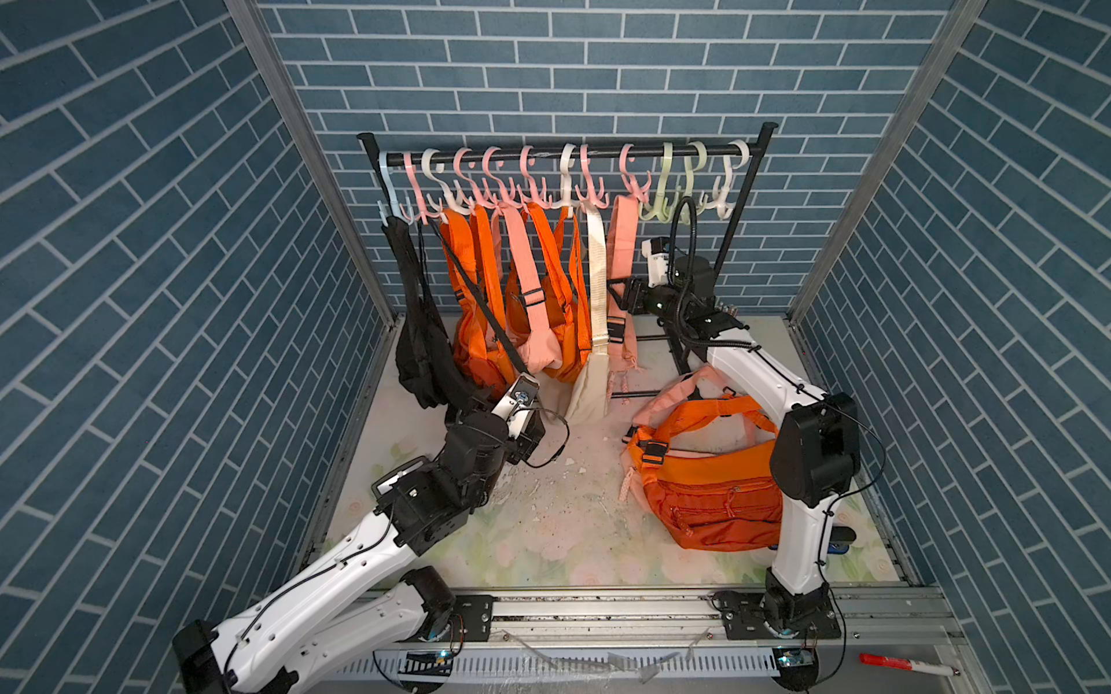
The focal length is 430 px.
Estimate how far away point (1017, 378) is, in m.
0.644
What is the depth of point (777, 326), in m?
1.238
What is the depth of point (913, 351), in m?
0.841
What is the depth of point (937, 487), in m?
0.788
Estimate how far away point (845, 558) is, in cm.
82.5
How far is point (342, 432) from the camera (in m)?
1.037
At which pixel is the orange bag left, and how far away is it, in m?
(482, 349), 0.882 m
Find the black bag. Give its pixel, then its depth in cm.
(427, 369), 83.8 cm
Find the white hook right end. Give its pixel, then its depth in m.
(720, 201), 0.769 m
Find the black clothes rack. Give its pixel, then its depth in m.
(384, 158), 0.644 m
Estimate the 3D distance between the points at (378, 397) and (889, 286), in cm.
119.7
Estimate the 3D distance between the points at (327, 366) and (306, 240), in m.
0.277
